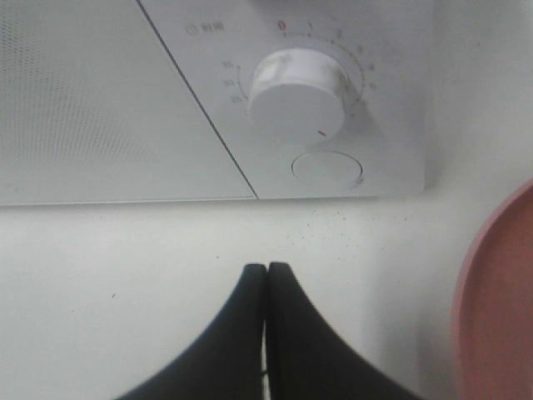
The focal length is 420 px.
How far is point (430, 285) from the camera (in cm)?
20.6
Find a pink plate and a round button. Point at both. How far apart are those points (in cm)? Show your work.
Pink plate: pixel (493, 302), depth ≈ 19.1 cm
Round button: pixel (334, 170), depth ≈ 19.5 cm
Gap in the image plane ≈ 9.3 cm
Depth gap = 19.5 - 19.1 = 0.4 cm
Total distance = √(gap in the image plane² + depth gap²) = √(9.3² + 0.4²) = 9.3 cm
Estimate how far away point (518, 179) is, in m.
0.221
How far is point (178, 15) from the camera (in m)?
0.135
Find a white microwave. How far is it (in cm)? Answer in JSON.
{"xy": [145, 100], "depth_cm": 17.3}
